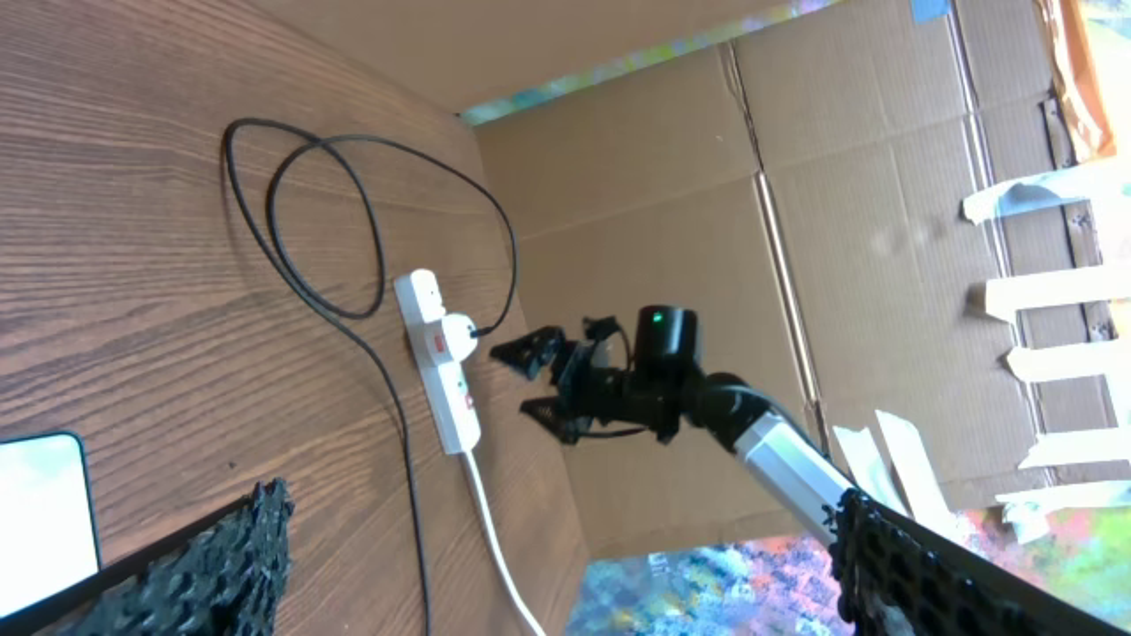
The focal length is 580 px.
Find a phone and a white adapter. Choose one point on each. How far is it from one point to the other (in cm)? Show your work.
Phone: pixel (48, 536), depth ≈ 26.0 cm
White adapter: pixel (442, 329), depth ≈ 59.7 cm
Offset across the image ≈ 14.0 cm
Depth offset = 59.7 − 26.0 = 33.7 cm
Distance = √(offset across the image² + depth offset²) = √(14.0² + 33.7²) = 36.5 cm
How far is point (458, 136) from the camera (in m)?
0.918
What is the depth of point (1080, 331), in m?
0.856
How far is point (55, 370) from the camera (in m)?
0.285
